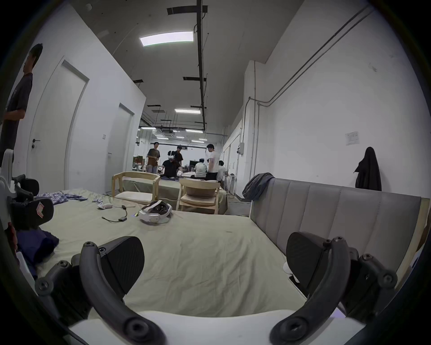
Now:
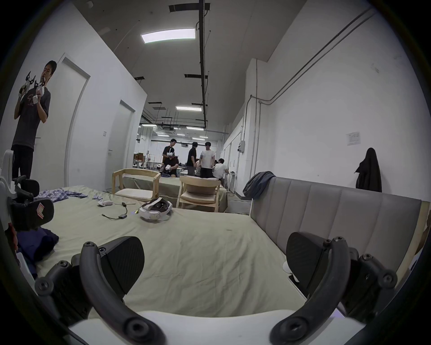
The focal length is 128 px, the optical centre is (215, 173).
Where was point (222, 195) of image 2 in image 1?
[221, 198]
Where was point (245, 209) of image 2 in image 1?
[245, 211]
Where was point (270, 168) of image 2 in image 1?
[270, 169]
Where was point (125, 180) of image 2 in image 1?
[125, 183]
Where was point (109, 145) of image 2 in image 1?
[109, 148]
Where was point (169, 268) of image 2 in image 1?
[169, 269]
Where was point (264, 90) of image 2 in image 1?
[262, 92]
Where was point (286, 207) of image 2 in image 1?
[285, 208]
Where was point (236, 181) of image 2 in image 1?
[236, 183]
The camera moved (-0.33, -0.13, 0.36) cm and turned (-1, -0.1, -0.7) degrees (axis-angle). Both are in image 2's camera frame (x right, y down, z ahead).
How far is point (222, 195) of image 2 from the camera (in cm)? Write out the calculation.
In image 1: (221, 198)
Lens distortion: small
Corrected for the turn = (221, 198) rotated by (1, 0.1, 0.7) degrees = (221, 196)
Shift in x = 221 − 222 = -1 px, too small to triangulate
Estimated depth ≈ 195.7 cm
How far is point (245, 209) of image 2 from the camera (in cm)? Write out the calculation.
In image 1: (245, 211)
Lens distortion: small
Corrected for the turn = (245, 211) rotated by (1, 0.1, 0.7) degrees = (245, 209)
Shift in x = 245 − 245 = 0 px, too small to triangulate
Estimated depth ≈ 281.3 cm
